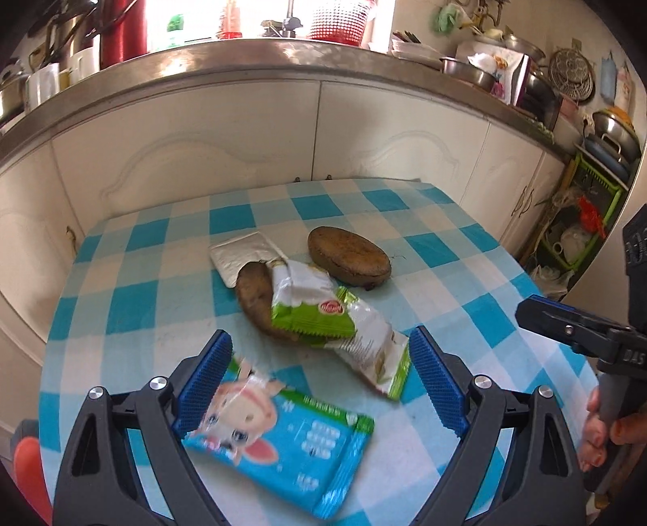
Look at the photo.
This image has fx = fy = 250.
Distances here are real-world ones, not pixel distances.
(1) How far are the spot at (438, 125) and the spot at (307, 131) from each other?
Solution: approx. 25.2 centimeters
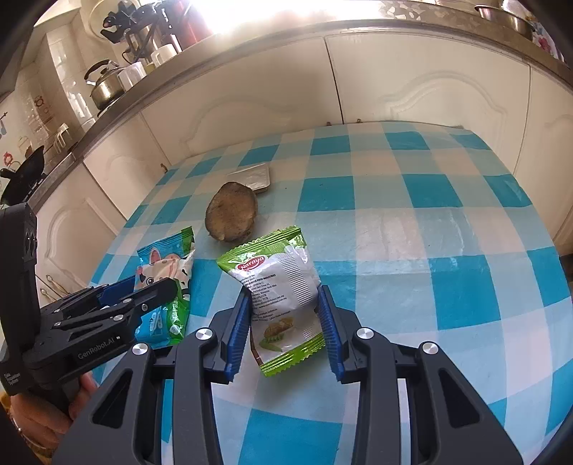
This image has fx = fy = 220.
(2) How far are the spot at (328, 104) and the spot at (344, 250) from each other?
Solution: approx. 26.8 centimeters
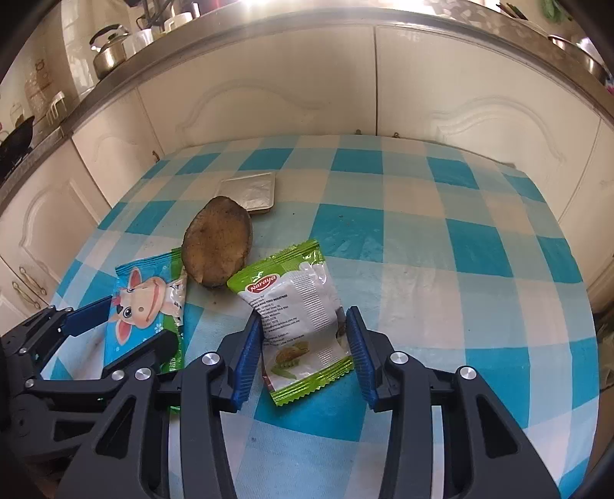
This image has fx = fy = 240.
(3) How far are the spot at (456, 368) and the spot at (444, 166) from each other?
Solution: approx. 22.1 centimeters
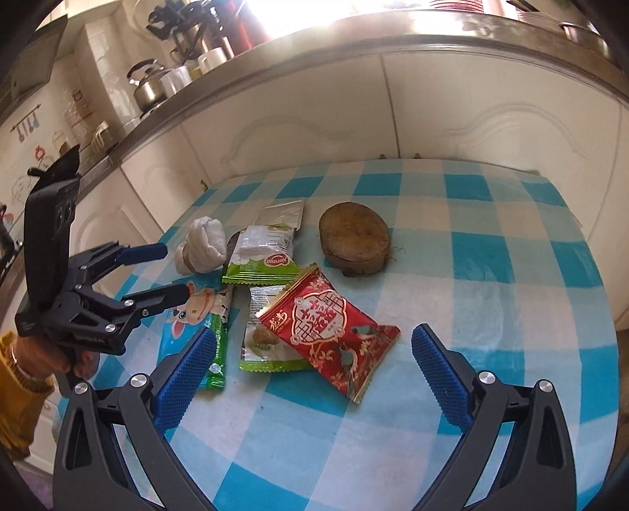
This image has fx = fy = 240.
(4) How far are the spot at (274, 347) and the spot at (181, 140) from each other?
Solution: approx. 49.7 centimeters
